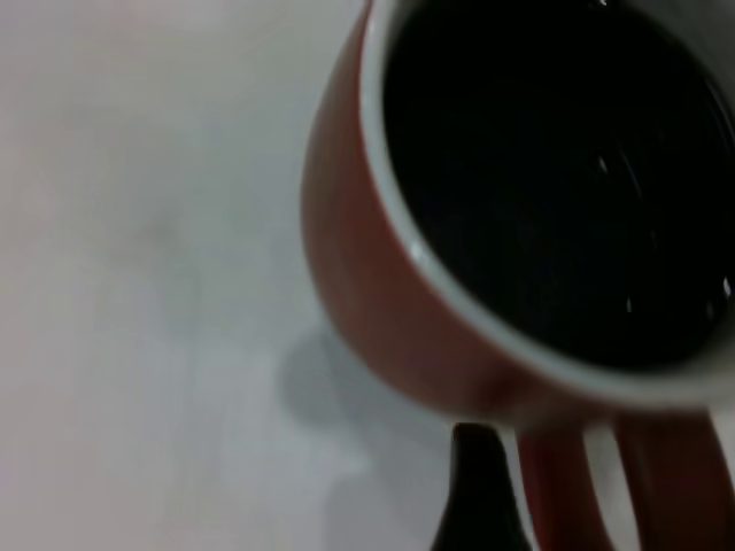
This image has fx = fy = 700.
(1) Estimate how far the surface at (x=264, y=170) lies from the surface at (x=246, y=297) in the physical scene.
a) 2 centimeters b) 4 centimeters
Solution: b
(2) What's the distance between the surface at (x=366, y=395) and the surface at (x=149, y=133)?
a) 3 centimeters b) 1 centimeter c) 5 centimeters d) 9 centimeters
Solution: d
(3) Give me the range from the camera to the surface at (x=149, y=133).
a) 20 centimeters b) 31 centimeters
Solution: a
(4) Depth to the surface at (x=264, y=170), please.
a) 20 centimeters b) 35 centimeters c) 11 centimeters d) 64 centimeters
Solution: a
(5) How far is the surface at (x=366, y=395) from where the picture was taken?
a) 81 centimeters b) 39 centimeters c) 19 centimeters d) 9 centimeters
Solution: c
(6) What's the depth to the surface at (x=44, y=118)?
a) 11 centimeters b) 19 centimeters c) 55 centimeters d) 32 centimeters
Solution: b
